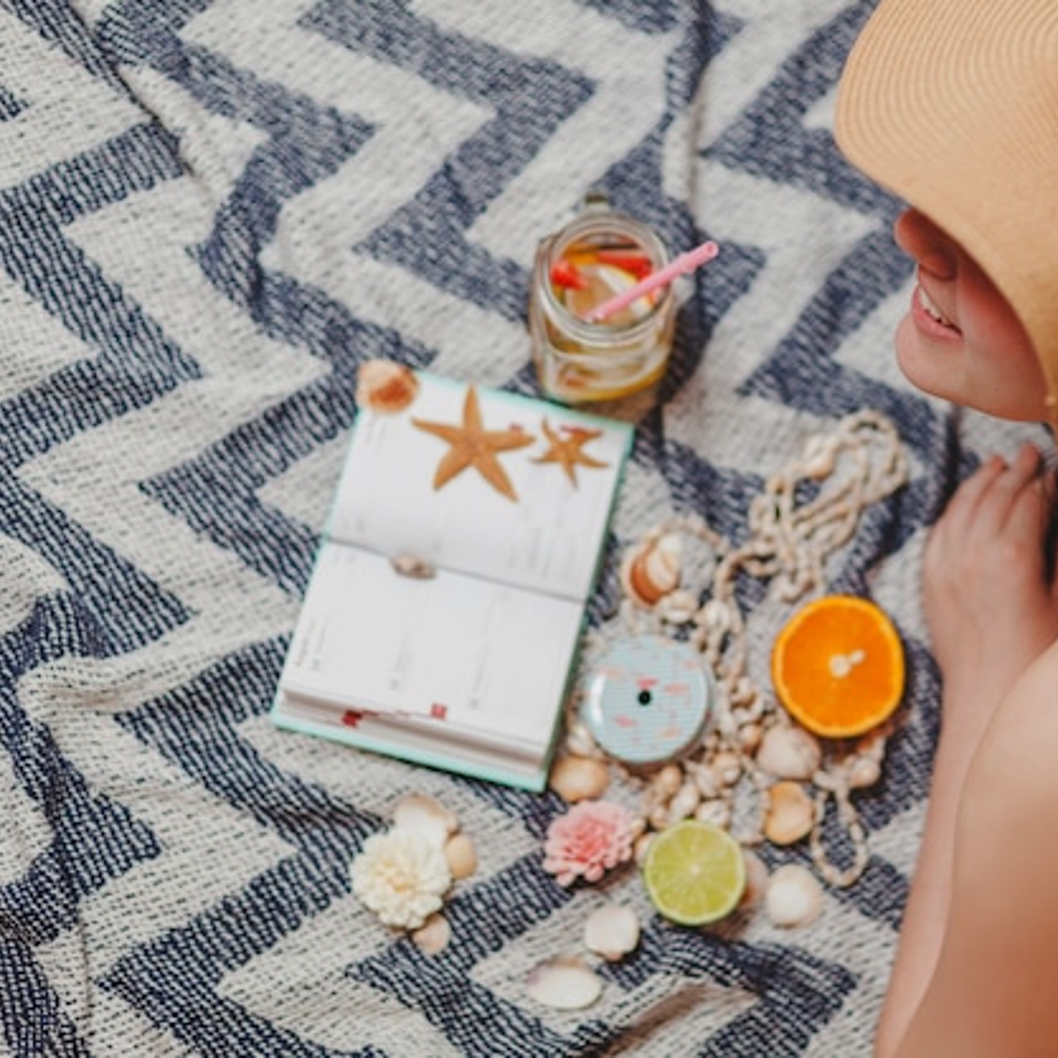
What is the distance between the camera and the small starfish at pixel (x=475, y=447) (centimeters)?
114.0 cm.
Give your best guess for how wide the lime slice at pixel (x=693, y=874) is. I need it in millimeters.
49 mm.
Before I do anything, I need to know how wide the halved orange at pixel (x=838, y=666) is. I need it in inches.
2.8 in.
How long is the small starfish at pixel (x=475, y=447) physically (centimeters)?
6.4 cm.
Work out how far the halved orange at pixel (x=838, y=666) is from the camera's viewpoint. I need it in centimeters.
113.8 cm.
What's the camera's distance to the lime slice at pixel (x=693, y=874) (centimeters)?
111.1 cm.
